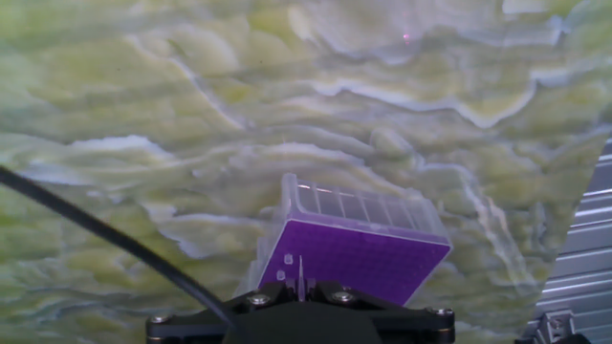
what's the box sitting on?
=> The box is sitting on a green and white marble-patterned surface.
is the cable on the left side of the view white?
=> no, it's black
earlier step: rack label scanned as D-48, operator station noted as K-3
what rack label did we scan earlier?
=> D-48
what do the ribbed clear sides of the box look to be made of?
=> translucent plastic
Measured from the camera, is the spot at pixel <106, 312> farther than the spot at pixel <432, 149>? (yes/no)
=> Yes
